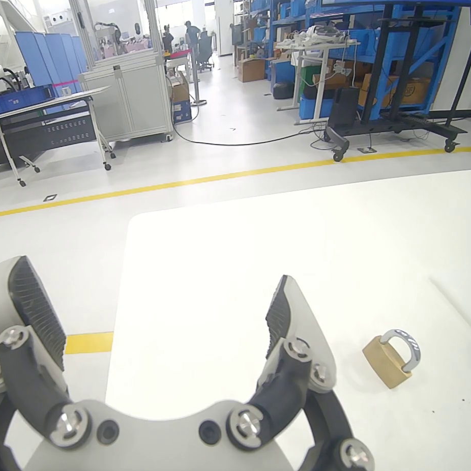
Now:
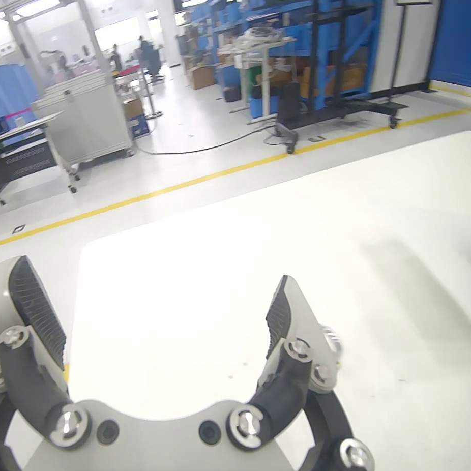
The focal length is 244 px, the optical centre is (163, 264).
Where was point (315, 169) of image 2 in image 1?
[361, 181]
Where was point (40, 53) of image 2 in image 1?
[95, 25]
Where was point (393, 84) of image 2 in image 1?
[455, 107]
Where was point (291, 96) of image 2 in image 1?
[346, 101]
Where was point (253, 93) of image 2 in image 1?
[305, 93]
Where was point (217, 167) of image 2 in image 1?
[257, 164]
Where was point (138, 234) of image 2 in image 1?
[188, 213]
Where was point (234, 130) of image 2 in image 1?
[280, 129]
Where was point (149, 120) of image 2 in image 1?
[193, 107]
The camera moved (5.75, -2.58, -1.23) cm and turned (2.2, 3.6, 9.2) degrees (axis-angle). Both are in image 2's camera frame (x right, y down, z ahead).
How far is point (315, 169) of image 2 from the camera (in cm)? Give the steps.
Same point in image 1: (361, 181)
Lens distortion: too large to triangulate
Estimated depth ~ 181.3 cm
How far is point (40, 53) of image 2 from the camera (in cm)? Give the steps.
Same point in image 1: (95, 25)
Lens distortion: too large to triangulate
Estimated depth ~ 257.0 cm
